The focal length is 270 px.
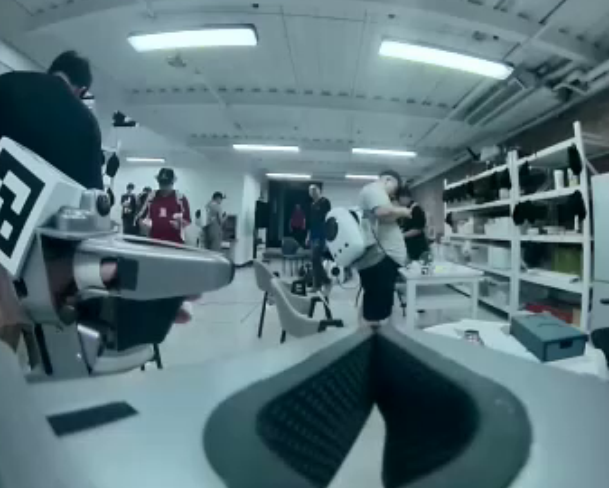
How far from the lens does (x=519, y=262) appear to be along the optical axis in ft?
7.839

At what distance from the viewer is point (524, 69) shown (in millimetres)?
1863

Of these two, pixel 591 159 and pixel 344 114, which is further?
pixel 344 114

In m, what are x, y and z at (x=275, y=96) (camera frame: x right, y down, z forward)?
(-0.470, -1.934, 3.364)

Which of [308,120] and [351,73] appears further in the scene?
[308,120]

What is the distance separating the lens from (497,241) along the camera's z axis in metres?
3.002

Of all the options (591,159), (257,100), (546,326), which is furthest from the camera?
(257,100)

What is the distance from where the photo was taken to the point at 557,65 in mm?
1593

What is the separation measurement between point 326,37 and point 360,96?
127.1 centimetres

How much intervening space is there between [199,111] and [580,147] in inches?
191.04

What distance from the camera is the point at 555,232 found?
1913 millimetres

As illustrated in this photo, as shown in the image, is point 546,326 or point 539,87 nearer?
point 546,326

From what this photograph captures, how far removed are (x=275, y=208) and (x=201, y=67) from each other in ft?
9.547

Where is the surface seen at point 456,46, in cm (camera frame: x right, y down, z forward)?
(137.3, -189.5, 186.2)

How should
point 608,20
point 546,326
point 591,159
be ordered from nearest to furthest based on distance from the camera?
point 546,326, point 608,20, point 591,159

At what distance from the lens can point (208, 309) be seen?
3.407m

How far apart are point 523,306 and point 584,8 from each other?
3.180 meters

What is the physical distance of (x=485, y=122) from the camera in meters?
2.840

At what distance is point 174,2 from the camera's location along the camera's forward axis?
156.8 centimetres

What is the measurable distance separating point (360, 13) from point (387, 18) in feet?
0.815

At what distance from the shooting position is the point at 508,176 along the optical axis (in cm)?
244.6

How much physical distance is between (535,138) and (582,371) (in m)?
3.527

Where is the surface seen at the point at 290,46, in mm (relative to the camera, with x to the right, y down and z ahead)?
(-252, -1951, 2327)
